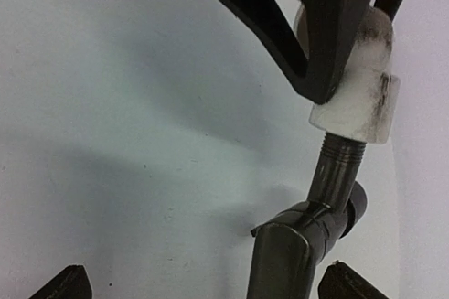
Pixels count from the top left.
> If this photo were rotated 90 degrees clockwise, would the fitting @ (359, 101) end up below or above the faucet rod @ (283, 282)?
below
> In the camera view, does sliding the faucet rod @ (283, 282) away from the fitting @ (359, 101) mean moving it right or left?
left
> Discarding the one that sits higher in the picture, which of the faucet rod @ (283, 282) or the fitting @ (359, 101) is kept?
the faucet rod
